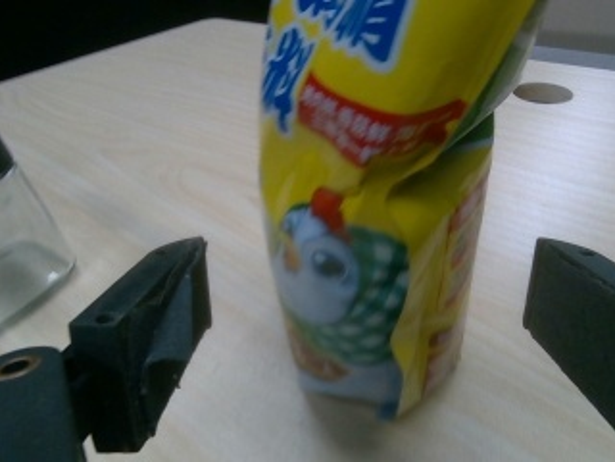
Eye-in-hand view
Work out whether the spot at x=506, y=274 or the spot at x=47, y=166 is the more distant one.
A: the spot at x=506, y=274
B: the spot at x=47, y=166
B
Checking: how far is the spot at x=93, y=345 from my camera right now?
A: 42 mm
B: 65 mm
B
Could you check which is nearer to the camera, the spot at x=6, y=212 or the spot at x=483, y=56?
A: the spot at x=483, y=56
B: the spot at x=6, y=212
A
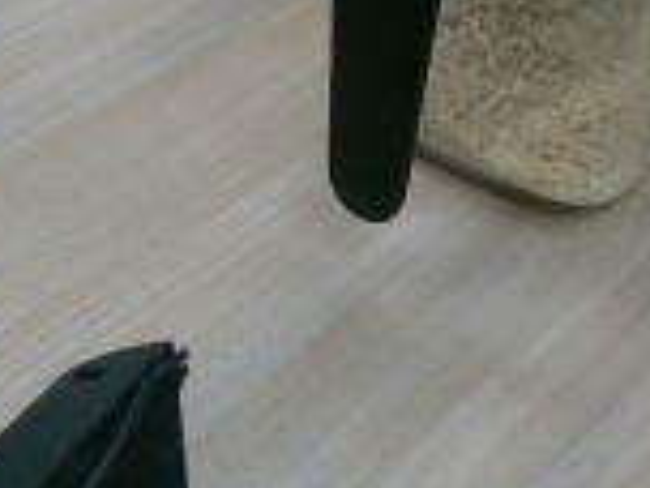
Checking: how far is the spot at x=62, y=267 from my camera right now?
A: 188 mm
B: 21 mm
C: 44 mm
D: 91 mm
A
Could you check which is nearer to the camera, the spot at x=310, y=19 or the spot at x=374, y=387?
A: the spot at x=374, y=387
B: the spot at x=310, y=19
A
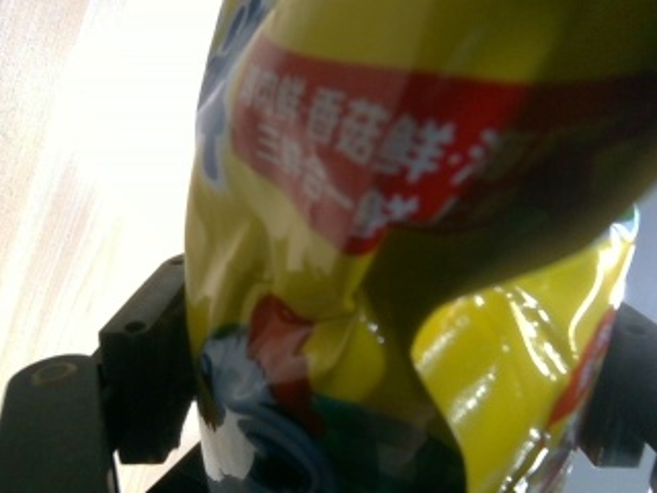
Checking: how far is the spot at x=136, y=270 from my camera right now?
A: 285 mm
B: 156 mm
A
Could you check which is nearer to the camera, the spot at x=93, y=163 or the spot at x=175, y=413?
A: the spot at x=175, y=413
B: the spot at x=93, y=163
A
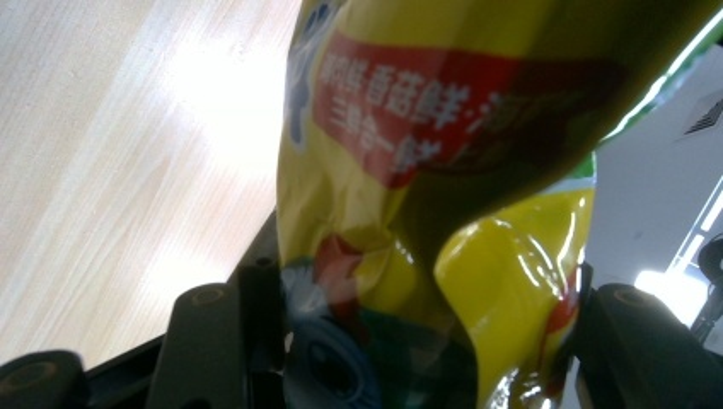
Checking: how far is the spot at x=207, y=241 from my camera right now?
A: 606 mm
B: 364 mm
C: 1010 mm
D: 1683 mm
B
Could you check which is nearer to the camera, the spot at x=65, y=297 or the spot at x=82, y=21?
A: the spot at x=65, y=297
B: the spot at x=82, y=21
B
